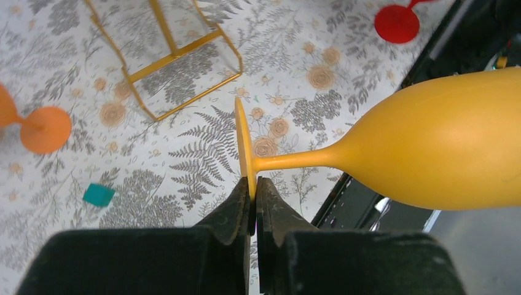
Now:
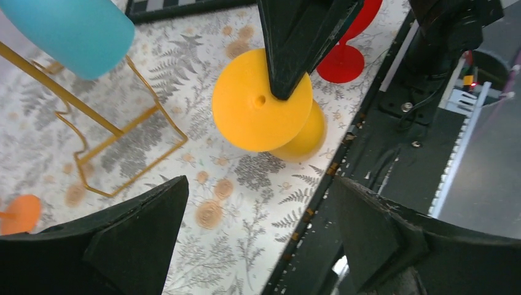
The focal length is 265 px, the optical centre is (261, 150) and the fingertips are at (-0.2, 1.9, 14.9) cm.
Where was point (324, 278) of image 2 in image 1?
[367, 213]
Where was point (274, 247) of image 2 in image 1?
[325, 185]
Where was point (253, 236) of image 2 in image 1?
[307, 174]
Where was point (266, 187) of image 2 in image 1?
[321, 131]
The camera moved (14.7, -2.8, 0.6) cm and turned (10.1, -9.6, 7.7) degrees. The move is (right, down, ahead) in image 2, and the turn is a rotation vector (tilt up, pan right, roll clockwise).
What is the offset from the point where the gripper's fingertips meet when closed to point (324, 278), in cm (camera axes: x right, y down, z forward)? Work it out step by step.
Same point in image 1: (367, 213)
Lens distortion: small
Without the rotation = (367, 213) rotated by (-10.1, 9.6, -7.7) degrees = (444, 253)
Parallax in x = 444 - 324 = 120 px
Pixels from centre = 444 - 261 = 183 px
Depth = (focal length * move right - pixels from centre * move ahead) / parallax = (265 * 14.7 - 183 * 0.6) / 120 = (3895.5 - 109.8) / 120 = 3785.7 / 120 = 31.5 cm
Right of the camera ~ 7.6 cm
Down from the camera ~ 15.4 cm
From the fingertips = (right, down, depth) - fingertips = (7.6, 15.4, 31.5) - (-0.2, 1.9, 14.9) = (7.8, 13.5, 16.6) cm
Between the fingers? no
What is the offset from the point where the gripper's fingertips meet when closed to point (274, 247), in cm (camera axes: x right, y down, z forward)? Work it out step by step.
Same point in image 1: (325, 185)
Lens distortion: small
Without the rotation = (325, 185) rotated by (-10.1, 9.6, -7.7) degrees = (386, 225)
Parallax in x = 386 - 274 = 112 px
Pixels from centre = 386 - 261 = 125 px
Depth = (focal length * move right - pixels from centre * move ahead) / parallax = (265 * 14.7 - 125 * 0.6) / 112 = (3895.5 - 75) / 112 = 3820.5 / 112 = 34.1 cm
Right of the camera = (x - centre x) * depth / focal length = (274 - 261) * 34.1 / 265 = 1.7 cm
Down from the camera = (y - centre y) * depth / focal length = (247 - 150) * 34.1 / 265 = 12.5 cm
From the fingertips = (right, down, depth) - fingertips = (1.7, 12.5, 34.1) - (-0.2, 1.9, 14.9) = (1.9, 10.6, 19.2) cm
Between the fingers? no
